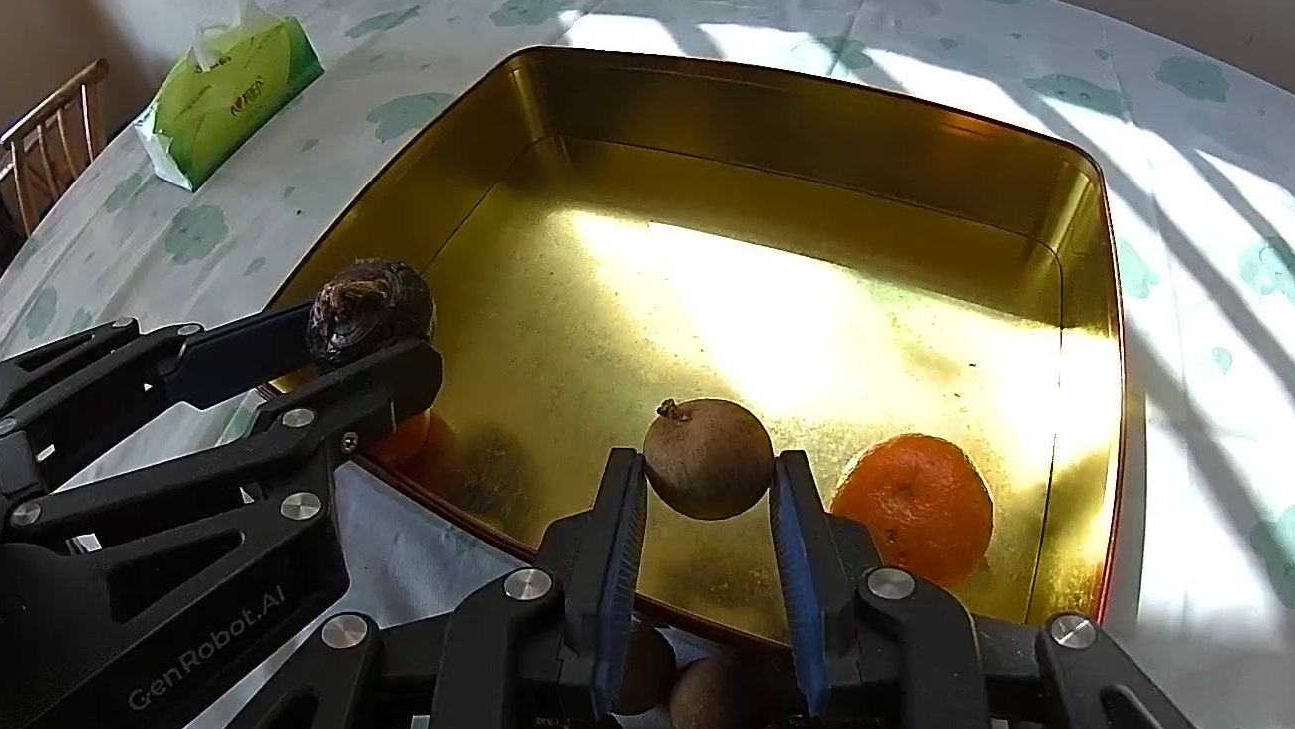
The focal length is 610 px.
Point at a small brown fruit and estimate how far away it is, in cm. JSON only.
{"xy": [706, 451], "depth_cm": 10.9}
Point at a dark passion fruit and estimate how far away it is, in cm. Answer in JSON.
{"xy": [379, 302], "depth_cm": 13.7}
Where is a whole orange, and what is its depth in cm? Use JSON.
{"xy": [916, 491], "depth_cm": 12.8}
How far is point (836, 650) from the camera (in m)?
0.067
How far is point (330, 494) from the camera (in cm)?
8.9
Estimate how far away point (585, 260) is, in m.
0.224
